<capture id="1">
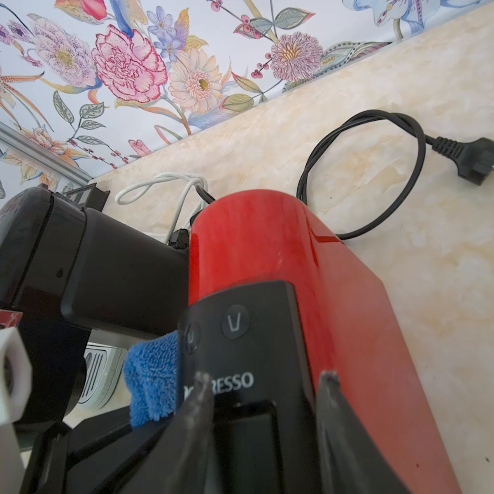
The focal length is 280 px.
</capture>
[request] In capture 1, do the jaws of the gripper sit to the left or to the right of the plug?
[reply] Left
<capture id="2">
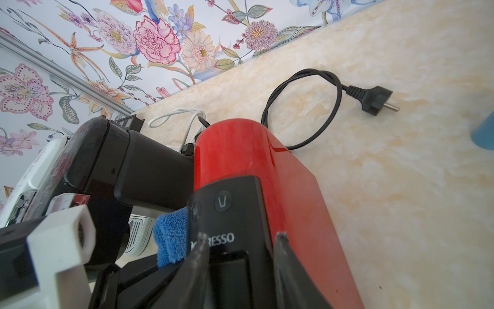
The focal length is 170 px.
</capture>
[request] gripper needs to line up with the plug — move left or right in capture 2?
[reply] Right
